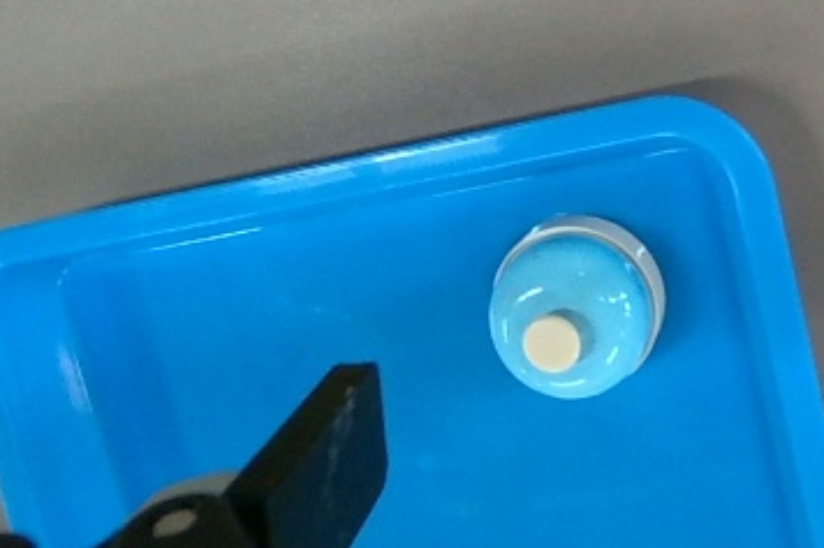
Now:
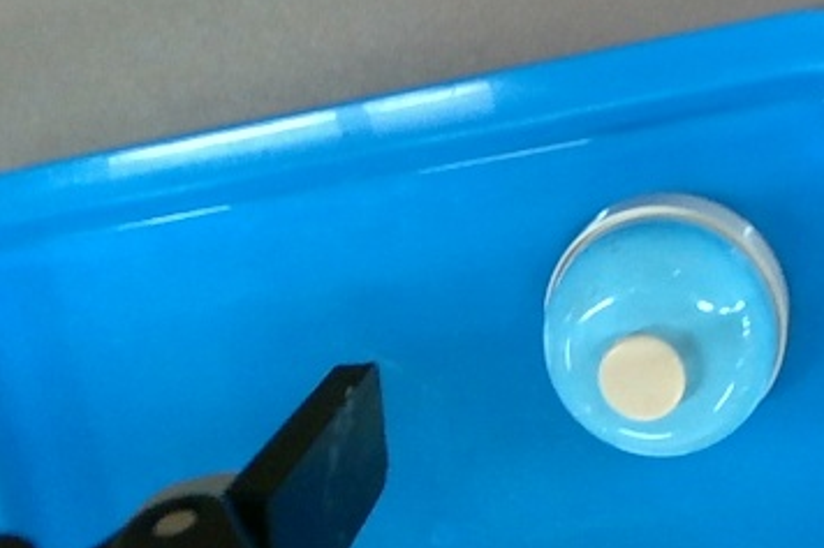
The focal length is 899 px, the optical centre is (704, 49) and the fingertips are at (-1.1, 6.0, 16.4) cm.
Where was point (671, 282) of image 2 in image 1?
[577, 279]
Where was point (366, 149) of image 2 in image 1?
[371, 187]
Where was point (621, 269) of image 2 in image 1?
[544, 269]
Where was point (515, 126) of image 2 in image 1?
[475, 171]
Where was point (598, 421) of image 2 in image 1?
[523, 372]
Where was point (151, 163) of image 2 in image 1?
[215, 201]
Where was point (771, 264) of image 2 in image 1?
[653, 269]
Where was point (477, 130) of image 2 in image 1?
[449, 174]
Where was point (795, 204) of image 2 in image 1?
[670, 226]
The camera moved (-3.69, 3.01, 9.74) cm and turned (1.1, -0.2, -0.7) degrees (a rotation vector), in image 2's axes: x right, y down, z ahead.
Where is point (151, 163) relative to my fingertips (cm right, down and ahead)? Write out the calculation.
Same point in image 1: (215, 201)
Lens distortion: small
Corrected for the turn = (215, 201) rotated by (-1.1, 0.2, 0.7) degrees = (215, 213)
Disparity in x = 215 − 151 = 64 px
Pixels from centre = 215 − 704 = -489 px
Depth = (focal length × move right − pixels from centre × move ahead) / disparity = (899 × (-3.69) − (-489) × 9.74) / 64 = (-3317.31 − (-4762.86)) / 64 = 1445.55 / 64 = 22.6 cm
Right of the camera ≈ -14.1 cm
Down from the camera ≈ 2.9 cm
From the fingertips = (right, down, depth) − fingertips = (-14.1, 2.9, 22.6) − (-1.1, 6.0, 16.4) = (-13.0, -3.1, 6.2) cm
Between the fingers? no
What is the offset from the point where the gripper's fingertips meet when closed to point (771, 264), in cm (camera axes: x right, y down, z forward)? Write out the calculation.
Same point in image 1: (653, 269)
Lens distortion: small
Corrected for the turn = (653, 269) rotated by (-1.1, 0.2, 0.7) degrees = (653, 287)
Disparity in x = 653 − 771 = -118 px
Pixels from centre = 653 − 704 = -51 px
Depth = (focal length × move right − pixels from centre × move ahead) / disparity = (899 × (-3.69) − (-51) × 9.74) / (-118) = (-3317.31 − (-496.74)) / (-118) = -2820.57 / (-118) = 23.9 cm
Right of the camera = (x − centre x) × depth / focal length = (771 − 704) × 23.9 / 899 = 1.8 cm
Down from the camera = (y − centre y) × depth / focal length = (264 − 49) × 23.9 / 899 = 5.7 cm
From the fingertips = (right, down, depth) − fingertips = (1.8, 5.7, 23.9) − (-1.1, 6.0, 16.4) = (2.9, -0.3, 7.5) cm
Between the fingers? no
